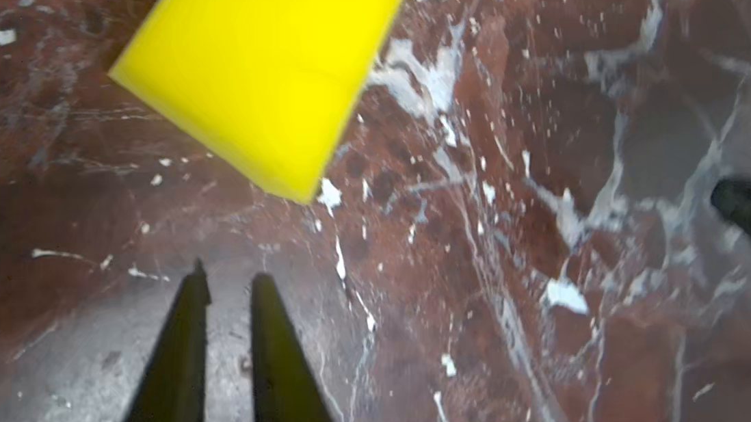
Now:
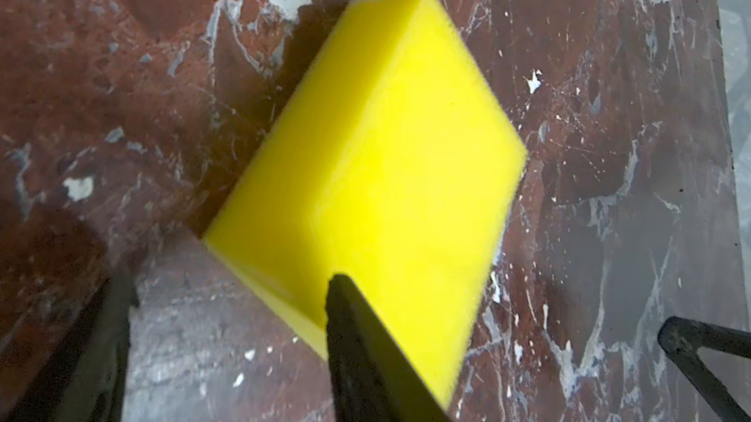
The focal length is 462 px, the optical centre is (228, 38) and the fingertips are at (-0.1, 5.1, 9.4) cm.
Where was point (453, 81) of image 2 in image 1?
out of view
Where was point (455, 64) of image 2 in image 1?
out of view
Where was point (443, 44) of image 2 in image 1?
out of view
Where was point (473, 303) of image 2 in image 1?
[348, 98]
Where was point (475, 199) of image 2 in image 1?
[342, 16]
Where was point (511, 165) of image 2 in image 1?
out of view
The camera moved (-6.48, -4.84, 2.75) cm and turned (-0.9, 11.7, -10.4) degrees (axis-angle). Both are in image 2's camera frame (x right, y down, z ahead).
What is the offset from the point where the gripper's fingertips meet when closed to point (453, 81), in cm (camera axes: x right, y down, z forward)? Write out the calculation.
Same point in image 1: out of view, so can't triangulate
Depth by eye ≈ 13.1 cm
Right of the camera = (x - centre x) * depth / focal length = (453 - 228) * 13.1 / 462 = 6.4 cm
Down from the camera = (y - centre y) * depth / focal length = (81 - 38) * 13.1 / 462 = 1.2 cm
From the fingertips = (right, down, depth) - fingertips = (6.4, 1.2, 13.1) - (-0.1, 5.1, 9.4) = (6.5, -3.9, 3.7) cm
Between the fingers? no
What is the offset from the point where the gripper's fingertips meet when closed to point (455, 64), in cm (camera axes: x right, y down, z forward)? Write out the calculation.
Same point in image 1: out of view, so can't triangulate
Depth by eye ≈ 13.3 cm
Right of the camera = (x - centre x) * depth / focal length = (455 - 228) * 13.3 / 462 = 6.5 cm
Down from the camera = (y - centre y) * depth / focal length = (64 - 38) * 13.3 / 462 = 0.7 cm
From the fingertips = (right, down, depth) - fingertips = (6.5, 0.7, 13.3) - (-0.1, 5.1, 9.4) = (6.6, -4.4, 3.9) cm
Between the fingers? no
